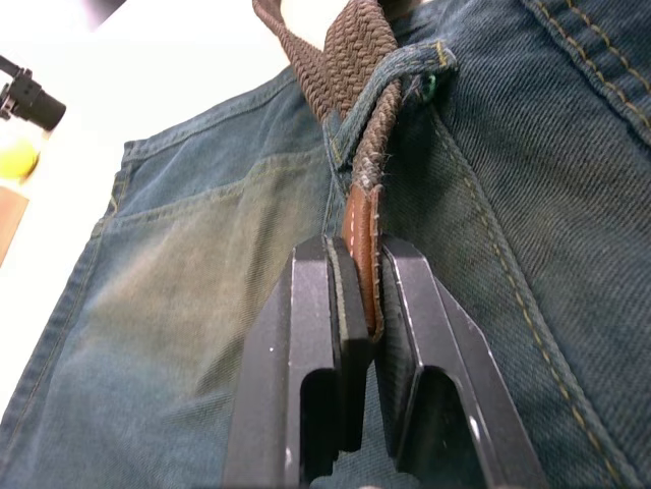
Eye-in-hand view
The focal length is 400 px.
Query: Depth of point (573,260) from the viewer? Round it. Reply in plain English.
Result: In this image, the depth of point (573,260) is roughly 9 cm.
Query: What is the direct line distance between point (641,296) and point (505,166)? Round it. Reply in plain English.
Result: Between point (641,296) and point (505,166), the distance is 4 cm.
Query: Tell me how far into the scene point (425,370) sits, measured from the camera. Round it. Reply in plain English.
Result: The photo places point (425,370) at a depth of 6 cm.
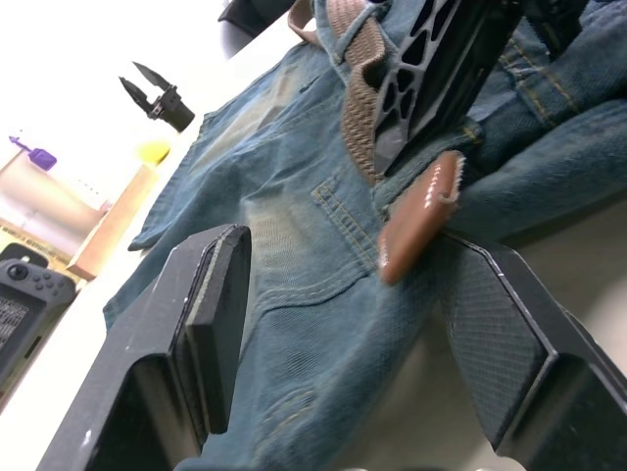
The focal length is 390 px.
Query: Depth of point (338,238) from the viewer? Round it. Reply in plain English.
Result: In this image, the depth of point (338,238) is roughly 21 cm.
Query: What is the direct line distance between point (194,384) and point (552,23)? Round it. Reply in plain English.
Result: Between point (194,384) and point (552,23), the distance is 16 cm.
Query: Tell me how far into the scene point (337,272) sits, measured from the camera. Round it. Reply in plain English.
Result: The photo places point (337,272) at a depth of 19 cm.
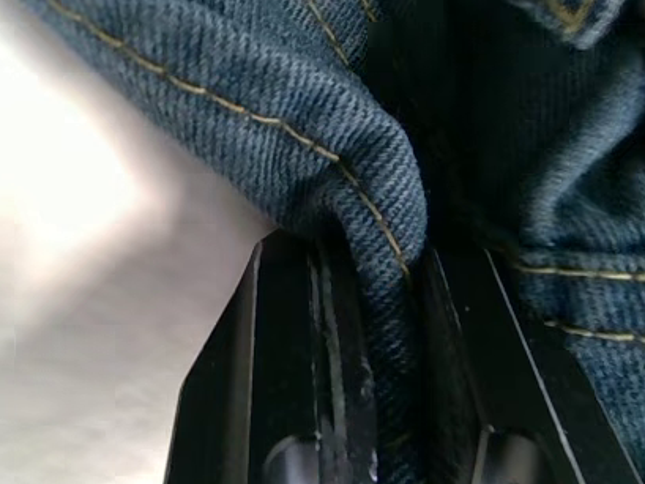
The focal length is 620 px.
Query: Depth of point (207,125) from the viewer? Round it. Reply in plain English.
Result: In this image, the depth of point (207,125) is roughly 7 cm.
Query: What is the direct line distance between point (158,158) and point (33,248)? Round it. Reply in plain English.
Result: Between point (158,158) and point (33,248), the distance is 2 cm.
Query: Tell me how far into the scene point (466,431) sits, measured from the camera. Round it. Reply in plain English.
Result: The photo places point (466,431) at a depth of 6 cm.
